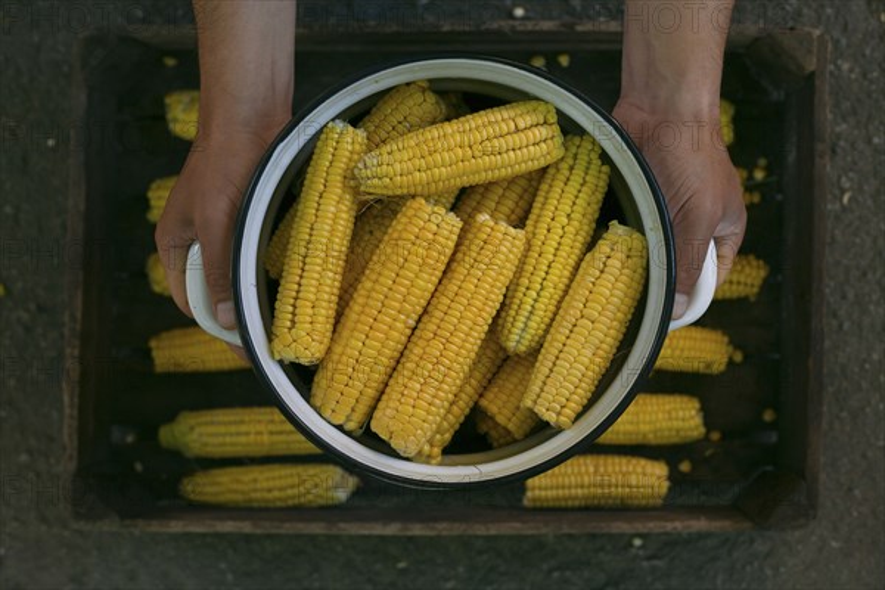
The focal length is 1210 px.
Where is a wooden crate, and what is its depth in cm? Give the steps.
Position in the image: (325, 58)
Endpoints: (71, 294), (820, 300)
Apparent size = sqrt((820 - 71)^2 + (300 - 294)^2) = 749 px
Real size: about 64.2 cm
Distance from the camera = focal length * real size / apparent size = 1210 * 64.2 / 749 = 103.7 cm
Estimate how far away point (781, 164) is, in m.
1.049
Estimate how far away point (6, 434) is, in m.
1.169
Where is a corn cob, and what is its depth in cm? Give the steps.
Position in the image: (317, 248)
Endpoints: (294, 360), (341, 121)
Apparent size = sqrt((341 - 294)^2 + (360 - 121)^2) = 244 px
Real size: about 16.2 cm
Distance from the camera = focal length * real size / apparent size = 1210 * 16.2 / 244 = 80.3 cm
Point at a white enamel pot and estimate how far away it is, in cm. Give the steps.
Position in the image: (298, 379)
Endpoints: (188, 273), (714, 273)
Apparent size = 714 - 188 = 526 px
Real size: about 34.3 cm
Distance from the camera = focal length * real size / apparent size = 1210 * 34.3 / 526 = 78.9 cm
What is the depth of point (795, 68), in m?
0.986
